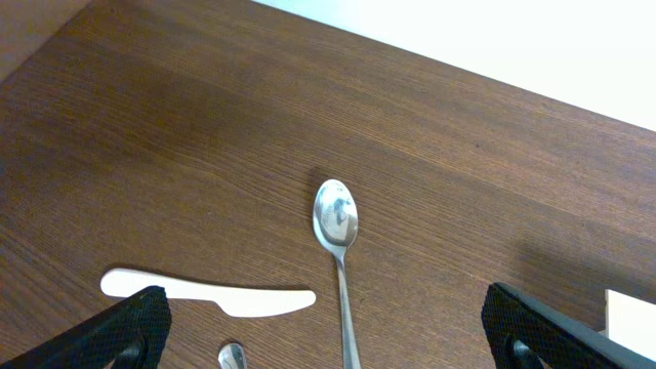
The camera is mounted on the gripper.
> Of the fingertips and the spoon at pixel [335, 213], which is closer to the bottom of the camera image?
The fingertips.
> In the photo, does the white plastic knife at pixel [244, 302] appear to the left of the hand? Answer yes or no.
Yes.
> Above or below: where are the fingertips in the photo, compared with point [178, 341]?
Above.
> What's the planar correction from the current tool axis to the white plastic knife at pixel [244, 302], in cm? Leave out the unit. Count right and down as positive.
-7.0, 13.7
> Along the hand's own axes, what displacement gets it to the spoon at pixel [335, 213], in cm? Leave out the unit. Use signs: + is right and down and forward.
0.6, 8.0, 18.4
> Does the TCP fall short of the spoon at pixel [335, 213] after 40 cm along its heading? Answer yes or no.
No.
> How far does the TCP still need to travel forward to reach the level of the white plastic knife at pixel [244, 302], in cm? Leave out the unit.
13.4
